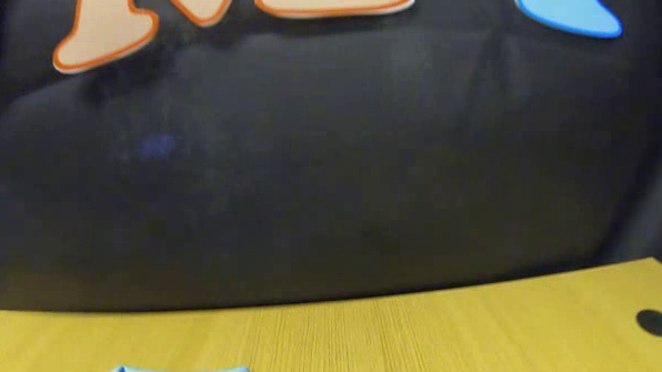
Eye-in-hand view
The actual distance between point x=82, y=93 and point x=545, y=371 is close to 19.9 in.
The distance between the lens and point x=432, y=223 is 13.8 in.
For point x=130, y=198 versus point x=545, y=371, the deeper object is point x=130, y=198.
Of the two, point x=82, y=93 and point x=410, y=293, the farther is point x=410, y=293.
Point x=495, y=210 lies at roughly 13.9 in from the camera.
